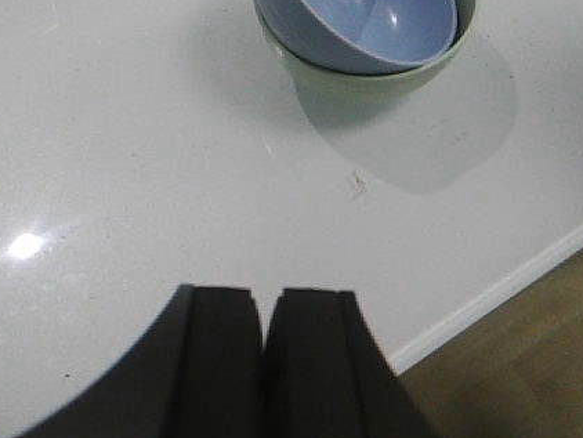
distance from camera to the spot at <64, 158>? 16.5in, roughly.
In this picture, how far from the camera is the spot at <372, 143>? I'd say 16.5in.
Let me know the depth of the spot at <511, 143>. Approximately 16.5in.
